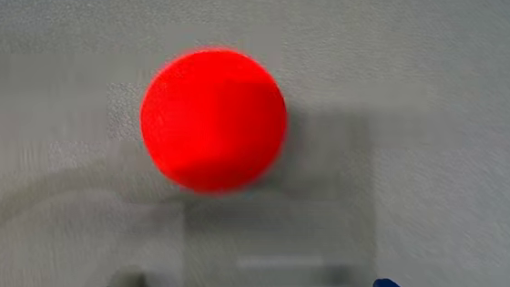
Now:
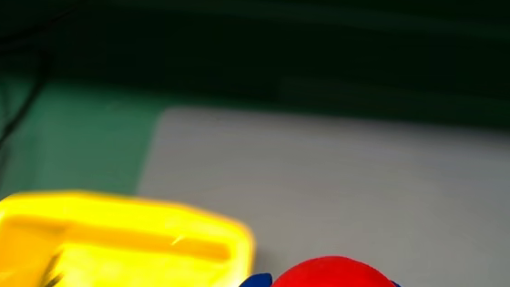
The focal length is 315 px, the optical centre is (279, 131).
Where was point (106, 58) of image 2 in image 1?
out of view
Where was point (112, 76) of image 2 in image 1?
out of view
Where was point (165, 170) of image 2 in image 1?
out of view
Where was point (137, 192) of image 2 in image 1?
out of view
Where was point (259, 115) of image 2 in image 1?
out of view
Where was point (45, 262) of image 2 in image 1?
out of view
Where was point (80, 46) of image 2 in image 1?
out of view
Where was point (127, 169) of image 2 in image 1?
out of view
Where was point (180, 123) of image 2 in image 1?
out of view
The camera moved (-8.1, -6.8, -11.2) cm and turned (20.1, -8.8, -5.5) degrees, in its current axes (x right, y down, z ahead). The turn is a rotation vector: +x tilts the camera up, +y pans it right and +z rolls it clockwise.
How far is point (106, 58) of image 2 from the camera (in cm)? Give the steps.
Same point in image 1: out of view, so can't triangulate
Depth ≈ 25.6 cm
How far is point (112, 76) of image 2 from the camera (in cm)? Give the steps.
Same point in image 1: out of view, so can't triangulate
Depth ≈ 24.7 cm
